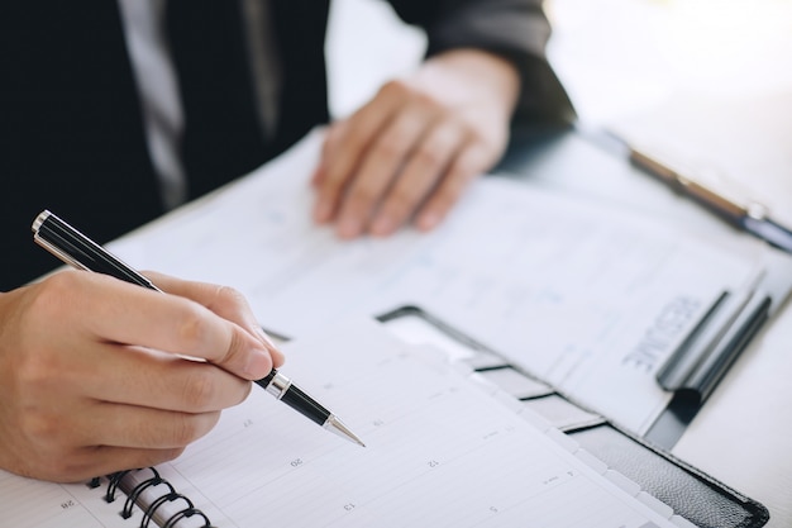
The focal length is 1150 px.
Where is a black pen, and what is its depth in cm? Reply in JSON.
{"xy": [118, 269], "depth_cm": 37.6}
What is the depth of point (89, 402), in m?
0.365
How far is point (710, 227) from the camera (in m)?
0.520
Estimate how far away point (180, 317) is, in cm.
34.9
